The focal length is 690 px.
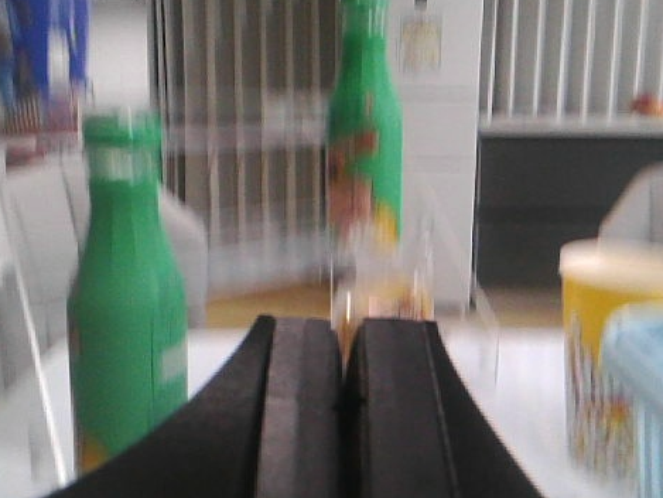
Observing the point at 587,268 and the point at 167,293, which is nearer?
the point at 167,293

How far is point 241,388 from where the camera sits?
93 millimetres

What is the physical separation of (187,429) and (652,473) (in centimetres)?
39.5

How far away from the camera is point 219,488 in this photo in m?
0.073

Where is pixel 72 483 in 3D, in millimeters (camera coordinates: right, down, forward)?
(-26, 24, 74)

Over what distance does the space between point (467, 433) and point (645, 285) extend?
52.9 cm

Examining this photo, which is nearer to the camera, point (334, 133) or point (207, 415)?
point (207, 415)

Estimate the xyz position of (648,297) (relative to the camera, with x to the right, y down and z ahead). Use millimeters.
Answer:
(255, 39, 560)

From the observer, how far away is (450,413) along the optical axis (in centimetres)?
9.0

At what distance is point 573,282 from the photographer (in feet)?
1.969

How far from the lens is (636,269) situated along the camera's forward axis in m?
0.604

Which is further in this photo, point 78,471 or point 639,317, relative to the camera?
point 639,317

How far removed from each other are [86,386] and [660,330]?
1.149 feet

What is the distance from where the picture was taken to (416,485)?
0.252ft

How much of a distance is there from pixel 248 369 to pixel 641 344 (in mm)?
347

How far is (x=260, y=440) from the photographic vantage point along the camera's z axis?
8.5 centimetres

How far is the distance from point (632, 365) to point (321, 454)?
1.103 feet

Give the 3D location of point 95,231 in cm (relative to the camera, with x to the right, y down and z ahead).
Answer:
(-13.0, -1.0, 38.6)

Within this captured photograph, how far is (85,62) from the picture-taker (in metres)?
0.497

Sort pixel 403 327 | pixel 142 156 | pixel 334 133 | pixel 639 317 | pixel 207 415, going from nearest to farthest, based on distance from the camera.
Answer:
pixel 207 415 → pixel 403 327 → pixel 142 156 → pixel 639 317 → pixel 334 133

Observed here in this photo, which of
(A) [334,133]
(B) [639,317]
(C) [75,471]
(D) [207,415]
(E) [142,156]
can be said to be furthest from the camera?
(A) [334,133]

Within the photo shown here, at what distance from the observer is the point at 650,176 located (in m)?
1.674

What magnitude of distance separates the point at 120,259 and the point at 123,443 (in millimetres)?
102
